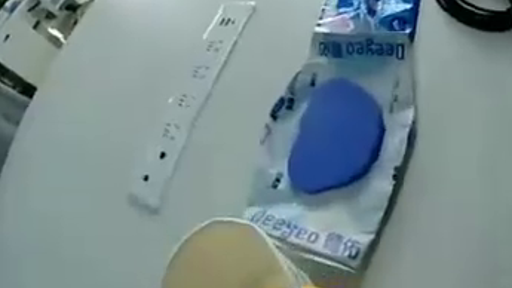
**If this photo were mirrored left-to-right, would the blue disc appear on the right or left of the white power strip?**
left

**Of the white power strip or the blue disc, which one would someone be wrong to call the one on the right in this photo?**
the white power strip

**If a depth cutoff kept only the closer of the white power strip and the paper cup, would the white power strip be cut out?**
yes

